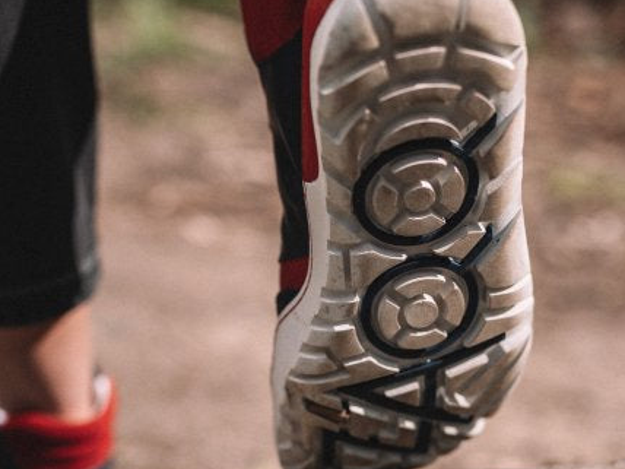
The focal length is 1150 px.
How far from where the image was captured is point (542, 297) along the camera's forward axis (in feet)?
8.16

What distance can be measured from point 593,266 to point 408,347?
5.67 ft

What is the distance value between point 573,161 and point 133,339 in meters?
1.50

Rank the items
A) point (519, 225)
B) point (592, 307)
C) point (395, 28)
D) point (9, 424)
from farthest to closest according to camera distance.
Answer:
point (592, 307), point (9, 424), point (519, 225), point (395, 28)

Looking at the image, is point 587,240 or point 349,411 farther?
point 587,240

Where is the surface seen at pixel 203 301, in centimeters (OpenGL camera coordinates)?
(-22, -14, -231)

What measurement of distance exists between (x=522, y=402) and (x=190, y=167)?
3.88 ft

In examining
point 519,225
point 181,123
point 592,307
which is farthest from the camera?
point 181,123

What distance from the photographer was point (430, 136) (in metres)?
0.93

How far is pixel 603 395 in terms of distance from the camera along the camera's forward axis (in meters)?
2.13

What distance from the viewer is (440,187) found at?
95 centimetres

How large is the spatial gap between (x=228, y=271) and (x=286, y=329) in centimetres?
143

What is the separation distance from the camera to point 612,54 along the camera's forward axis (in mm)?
3823

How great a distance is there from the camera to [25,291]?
1.18 metres

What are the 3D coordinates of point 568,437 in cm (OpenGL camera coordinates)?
(43, -34, -198)

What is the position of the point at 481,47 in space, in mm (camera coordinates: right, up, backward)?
(130, 145, -905)

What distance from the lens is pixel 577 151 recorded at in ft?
10.6

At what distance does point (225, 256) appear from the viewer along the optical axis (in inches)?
99.0

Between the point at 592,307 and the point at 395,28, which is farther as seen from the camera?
the point at 592,307

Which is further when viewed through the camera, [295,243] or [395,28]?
[295,243]

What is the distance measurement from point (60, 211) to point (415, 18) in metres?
0.49

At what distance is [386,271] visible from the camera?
0.98 m

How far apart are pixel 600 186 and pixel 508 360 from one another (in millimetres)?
2035
